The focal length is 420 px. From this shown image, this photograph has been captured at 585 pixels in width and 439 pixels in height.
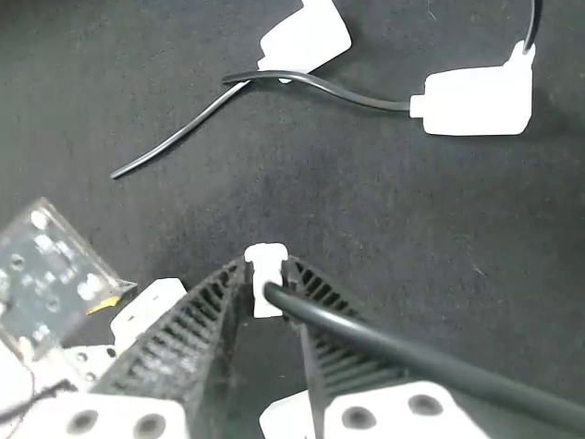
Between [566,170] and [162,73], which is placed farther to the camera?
[162,73]

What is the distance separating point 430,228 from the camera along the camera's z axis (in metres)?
0.22

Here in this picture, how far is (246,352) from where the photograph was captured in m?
0.24

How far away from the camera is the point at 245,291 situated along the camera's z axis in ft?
0.40

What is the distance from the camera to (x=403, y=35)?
0.24 metres

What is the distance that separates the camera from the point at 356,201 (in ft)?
0.78

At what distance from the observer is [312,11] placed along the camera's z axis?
236 millimetres

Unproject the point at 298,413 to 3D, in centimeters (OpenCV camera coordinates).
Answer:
(0.3, 9.8, 21.5)

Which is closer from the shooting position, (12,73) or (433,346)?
(433,346)

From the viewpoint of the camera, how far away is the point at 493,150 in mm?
220

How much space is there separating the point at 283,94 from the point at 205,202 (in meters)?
0.08

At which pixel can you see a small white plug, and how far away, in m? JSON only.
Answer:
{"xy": [265, 278], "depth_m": 0.129}

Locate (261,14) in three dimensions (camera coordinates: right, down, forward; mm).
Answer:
(-21, -135, 276)

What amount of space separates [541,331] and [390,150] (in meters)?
0.12

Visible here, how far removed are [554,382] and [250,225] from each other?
17.3 centimetres

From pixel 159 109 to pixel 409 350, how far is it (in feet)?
0.84

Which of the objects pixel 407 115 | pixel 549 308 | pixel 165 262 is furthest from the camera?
pixel 165 262

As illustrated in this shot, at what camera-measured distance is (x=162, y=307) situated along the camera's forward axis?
244 mm
